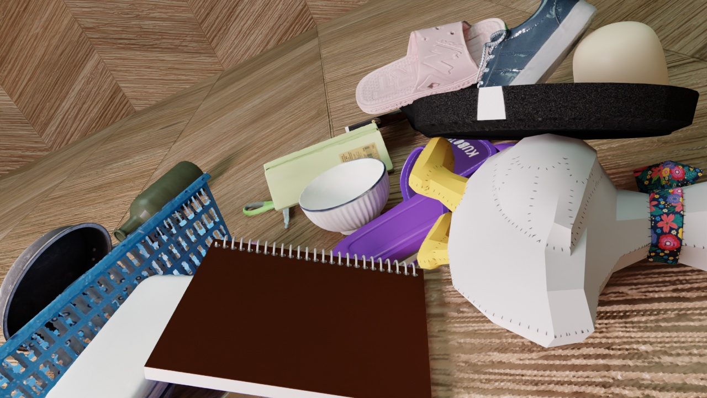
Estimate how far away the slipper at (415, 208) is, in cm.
56.6
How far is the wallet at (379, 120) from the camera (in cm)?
85.2
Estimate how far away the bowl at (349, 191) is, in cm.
64.5
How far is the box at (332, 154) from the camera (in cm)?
78.5
